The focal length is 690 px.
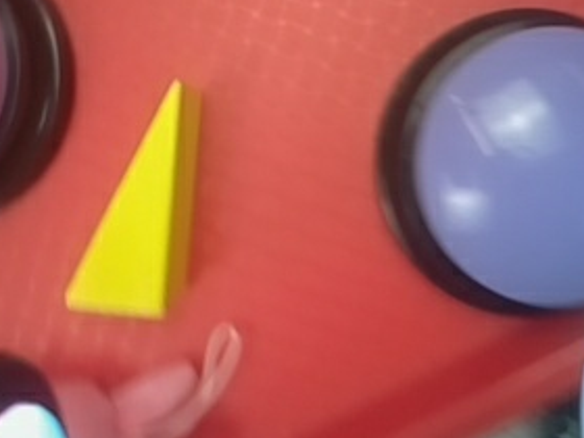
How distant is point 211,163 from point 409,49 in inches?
3.12

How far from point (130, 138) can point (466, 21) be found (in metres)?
0.124

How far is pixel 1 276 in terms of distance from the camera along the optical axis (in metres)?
0.249

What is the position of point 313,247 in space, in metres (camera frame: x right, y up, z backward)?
(0.007, -0.010, -0.239)

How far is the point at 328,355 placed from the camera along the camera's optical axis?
0.241 m

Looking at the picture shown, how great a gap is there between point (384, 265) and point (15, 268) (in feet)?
0.425

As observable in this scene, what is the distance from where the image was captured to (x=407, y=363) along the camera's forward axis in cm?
23.9

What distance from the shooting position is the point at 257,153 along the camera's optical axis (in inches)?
9.41

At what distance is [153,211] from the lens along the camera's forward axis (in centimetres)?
22.2

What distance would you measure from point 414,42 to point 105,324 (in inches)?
5.72

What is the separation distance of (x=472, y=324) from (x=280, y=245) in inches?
2.79

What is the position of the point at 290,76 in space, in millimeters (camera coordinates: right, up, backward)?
(-1, 49, -236)

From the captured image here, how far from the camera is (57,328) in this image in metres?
0.249

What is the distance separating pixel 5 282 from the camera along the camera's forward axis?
0.818ft

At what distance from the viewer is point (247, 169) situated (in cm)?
24.0

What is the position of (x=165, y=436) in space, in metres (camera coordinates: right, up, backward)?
(-0.043, -0.074, -0.241)

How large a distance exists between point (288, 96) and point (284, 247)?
0.170ft

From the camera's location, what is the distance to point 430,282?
0.233 meters
